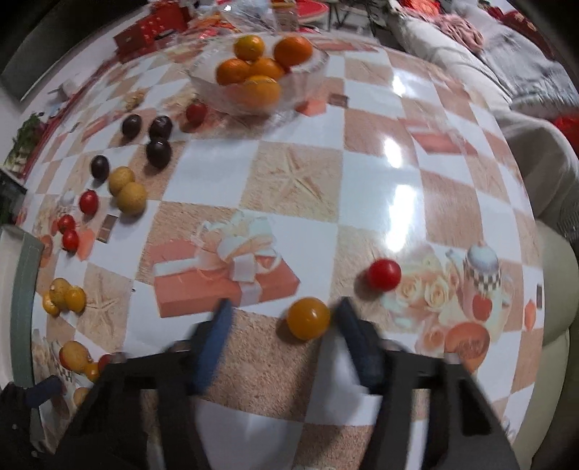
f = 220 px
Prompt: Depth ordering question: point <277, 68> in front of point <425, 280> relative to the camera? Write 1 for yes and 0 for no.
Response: 0

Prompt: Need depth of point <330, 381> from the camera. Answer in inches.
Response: 4.4

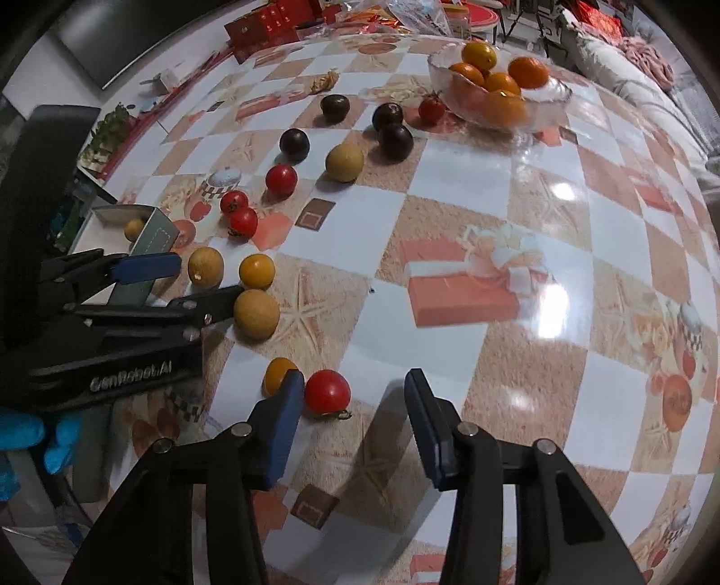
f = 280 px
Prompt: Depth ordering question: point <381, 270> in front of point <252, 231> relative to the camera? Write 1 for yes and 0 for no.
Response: 1

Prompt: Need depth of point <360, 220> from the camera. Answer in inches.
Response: 6.6

